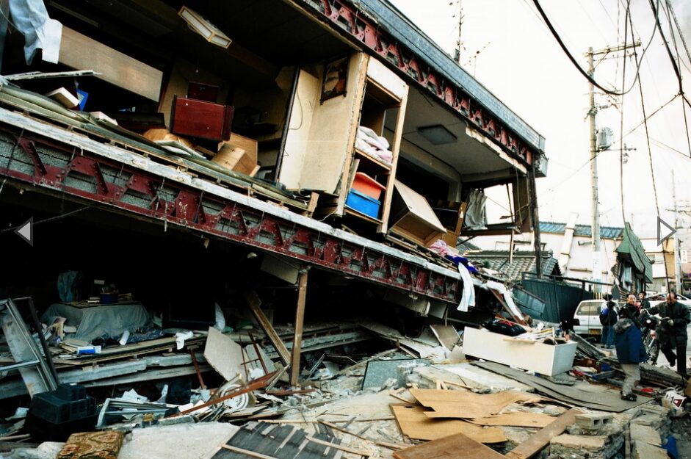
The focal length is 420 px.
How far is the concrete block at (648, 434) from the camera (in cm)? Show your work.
Edge pixels: (629, 432), (661, 438)
True size ≈ 37.7 cm
Size in pixels = √((661 − 629)² + (438 − 432)²) = 33 px
Depth = focal length × true size ÷ size in pixels = 420 × 37.7 ÷ 33 = 479.8 cm
